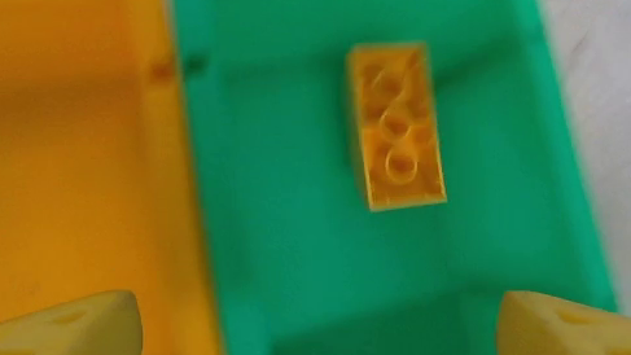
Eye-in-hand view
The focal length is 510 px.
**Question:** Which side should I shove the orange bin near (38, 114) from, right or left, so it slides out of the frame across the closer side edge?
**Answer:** Right

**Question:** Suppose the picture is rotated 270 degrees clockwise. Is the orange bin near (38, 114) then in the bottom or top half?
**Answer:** Bottom

